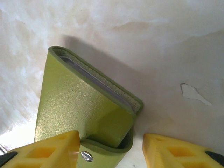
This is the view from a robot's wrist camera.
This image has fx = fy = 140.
<question>Operator question: how far should I jog the arm left/right and up/down to center on the little silver snap seen at (86, 156), in centimeters? Number only. Count right and up as positive.</question>
<answer>[-1.9, -1.6]</answer>
<question>State whether the green card holder seen at (87, 108) appears left or right of the gripper.</question>
<answer>left</answer>
<question>What is the vertical displacement of the green card holder seen at (87, 108) from the gripper axis in the gripper's frame, in centimeters? Number only. Use signs: + is up.</question>
<answer>2.3</answer>
